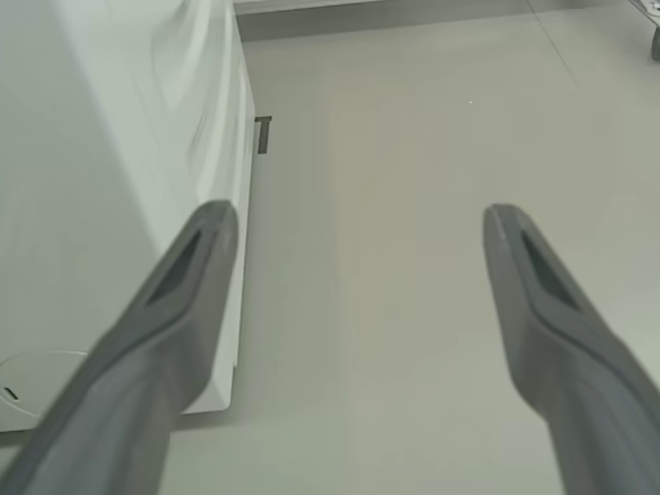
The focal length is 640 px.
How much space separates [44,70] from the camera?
0.911 feet

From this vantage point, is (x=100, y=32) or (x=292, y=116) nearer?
(x=100, y=32)

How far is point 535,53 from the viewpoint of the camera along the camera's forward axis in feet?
2.841

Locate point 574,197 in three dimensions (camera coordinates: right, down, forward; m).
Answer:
(0.258, -0.053, 0.671)

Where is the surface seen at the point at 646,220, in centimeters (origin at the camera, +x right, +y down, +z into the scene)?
(31.9, -2.8, 64.2)

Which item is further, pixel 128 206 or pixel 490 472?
pixel 490 472

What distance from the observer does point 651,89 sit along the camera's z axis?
0.787m

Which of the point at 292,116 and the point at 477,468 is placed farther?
the point at 292,116

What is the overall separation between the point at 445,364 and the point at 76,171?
351mm

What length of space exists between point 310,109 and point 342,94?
0.051m

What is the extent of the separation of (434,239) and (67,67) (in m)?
0.440

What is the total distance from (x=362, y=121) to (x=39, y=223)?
0.509 metres

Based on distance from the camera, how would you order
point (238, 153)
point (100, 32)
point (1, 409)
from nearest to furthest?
point (100, 32)
point (1, 409)
point (238, 153)

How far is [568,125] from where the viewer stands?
2.475 feet

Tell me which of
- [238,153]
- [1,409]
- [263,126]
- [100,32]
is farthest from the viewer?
[263,126]

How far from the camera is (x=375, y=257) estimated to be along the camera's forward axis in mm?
640

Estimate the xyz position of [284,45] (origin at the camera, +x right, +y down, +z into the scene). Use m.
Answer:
(-0.069, -0.307, 0.938)

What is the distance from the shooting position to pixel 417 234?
2.155 ft

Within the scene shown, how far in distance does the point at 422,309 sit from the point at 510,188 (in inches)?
7.43

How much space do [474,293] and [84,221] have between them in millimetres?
371

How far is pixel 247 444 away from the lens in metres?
0.523

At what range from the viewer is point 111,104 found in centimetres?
30.6

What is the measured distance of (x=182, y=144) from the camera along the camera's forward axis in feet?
1.405
